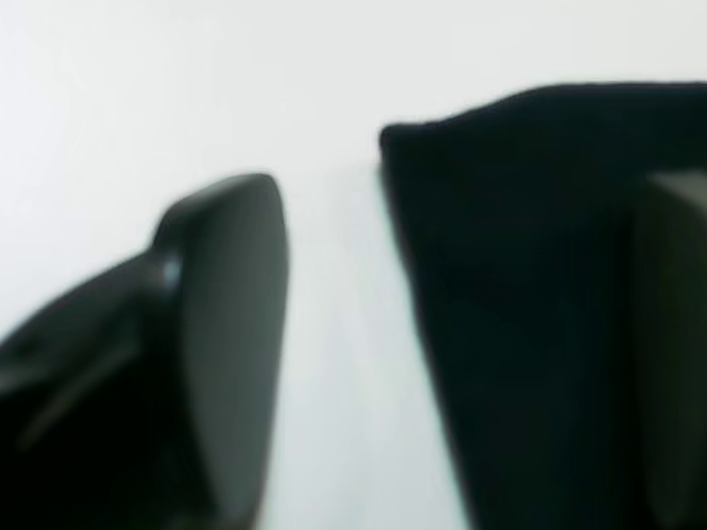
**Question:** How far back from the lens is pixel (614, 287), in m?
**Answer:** Pixel (614, 287) sits about 0.124m away.

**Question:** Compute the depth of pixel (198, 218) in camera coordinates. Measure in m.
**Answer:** The camera is 0.087m from pixel (198, 218).

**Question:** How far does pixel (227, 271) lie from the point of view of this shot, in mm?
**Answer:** About 95mm.

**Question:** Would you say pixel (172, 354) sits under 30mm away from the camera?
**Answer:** Nope.

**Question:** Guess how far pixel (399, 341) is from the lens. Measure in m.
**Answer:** 0.125m or so.

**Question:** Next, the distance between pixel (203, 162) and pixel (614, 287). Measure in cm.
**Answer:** I get 6.6cm.

